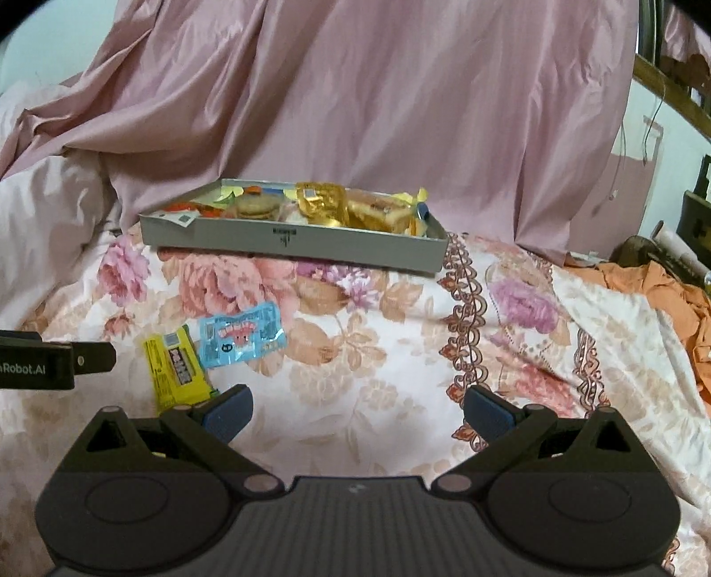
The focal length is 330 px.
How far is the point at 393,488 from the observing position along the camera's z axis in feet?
0.177

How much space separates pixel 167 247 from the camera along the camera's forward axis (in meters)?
0.343

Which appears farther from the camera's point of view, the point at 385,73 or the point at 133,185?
the point at 385,73

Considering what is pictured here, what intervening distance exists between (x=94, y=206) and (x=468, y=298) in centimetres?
54.6

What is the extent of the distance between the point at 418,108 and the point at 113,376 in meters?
0.600

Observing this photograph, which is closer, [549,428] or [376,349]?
[549,428]

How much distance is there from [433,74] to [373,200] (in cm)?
31.4

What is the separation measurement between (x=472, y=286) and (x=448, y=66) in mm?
413

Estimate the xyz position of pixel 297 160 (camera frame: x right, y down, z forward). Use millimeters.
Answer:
(-117, -281, 568)

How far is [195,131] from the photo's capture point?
0.405m

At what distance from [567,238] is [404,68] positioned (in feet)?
1.734

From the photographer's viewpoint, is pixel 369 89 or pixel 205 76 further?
pixel 369 89

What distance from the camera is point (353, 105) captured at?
0.515 metres

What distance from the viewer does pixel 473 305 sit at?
33.2 cm

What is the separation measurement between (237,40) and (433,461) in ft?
2.079

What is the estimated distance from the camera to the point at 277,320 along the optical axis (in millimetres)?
328

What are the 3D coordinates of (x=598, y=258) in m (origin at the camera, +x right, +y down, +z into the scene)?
(0.678, -0.144, 0.741)

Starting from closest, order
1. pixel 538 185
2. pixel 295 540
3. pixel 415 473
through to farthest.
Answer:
pixel 295 540
pixel 415 473
pixel 538 185

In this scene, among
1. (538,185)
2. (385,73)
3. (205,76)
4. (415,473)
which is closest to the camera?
(415,473)

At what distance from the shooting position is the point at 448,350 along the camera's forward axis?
0.343 m

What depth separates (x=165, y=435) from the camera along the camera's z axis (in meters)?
0.072

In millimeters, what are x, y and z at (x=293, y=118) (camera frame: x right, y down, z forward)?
(-124, -360, 535)

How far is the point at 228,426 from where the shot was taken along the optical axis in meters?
0.100
